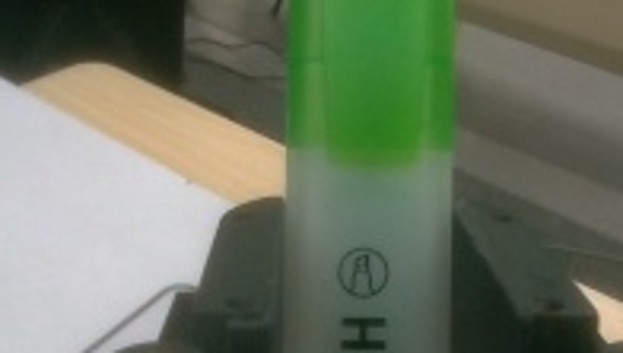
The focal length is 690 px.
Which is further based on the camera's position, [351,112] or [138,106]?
[138,106]

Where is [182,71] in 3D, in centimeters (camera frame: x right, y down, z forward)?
(-26.9, -21.8, 145.4)

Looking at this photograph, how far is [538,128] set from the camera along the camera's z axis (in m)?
1.90

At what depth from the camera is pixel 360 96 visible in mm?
79

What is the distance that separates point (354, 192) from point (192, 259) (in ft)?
0.95

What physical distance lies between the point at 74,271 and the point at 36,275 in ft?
0.06

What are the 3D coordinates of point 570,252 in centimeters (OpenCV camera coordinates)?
(54.6, 16.2, 145.7)

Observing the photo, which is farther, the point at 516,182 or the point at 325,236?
the point at 516,182

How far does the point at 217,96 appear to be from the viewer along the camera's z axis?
6.055ft

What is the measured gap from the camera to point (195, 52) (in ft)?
6.68

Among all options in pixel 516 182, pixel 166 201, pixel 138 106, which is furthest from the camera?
pixel 516 182

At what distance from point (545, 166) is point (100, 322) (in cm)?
158.2

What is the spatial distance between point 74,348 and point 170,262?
6.9cm

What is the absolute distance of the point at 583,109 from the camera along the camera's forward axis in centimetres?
202.0

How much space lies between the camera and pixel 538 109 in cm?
199.0

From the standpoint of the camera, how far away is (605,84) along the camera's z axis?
2168 millimetres

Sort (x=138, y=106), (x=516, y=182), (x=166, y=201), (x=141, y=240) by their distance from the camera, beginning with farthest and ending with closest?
(x=516, y=182) → (x=138, y=106) → (x=166, y=201) → (x=141, y=240)

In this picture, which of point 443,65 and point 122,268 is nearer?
point 443,65

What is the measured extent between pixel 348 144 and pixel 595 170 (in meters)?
1.82

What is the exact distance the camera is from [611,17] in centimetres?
141.1

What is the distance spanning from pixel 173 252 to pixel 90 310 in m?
0.06

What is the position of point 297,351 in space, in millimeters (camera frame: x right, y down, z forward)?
(-2, 20, 79)

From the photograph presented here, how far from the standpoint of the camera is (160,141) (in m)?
0.48
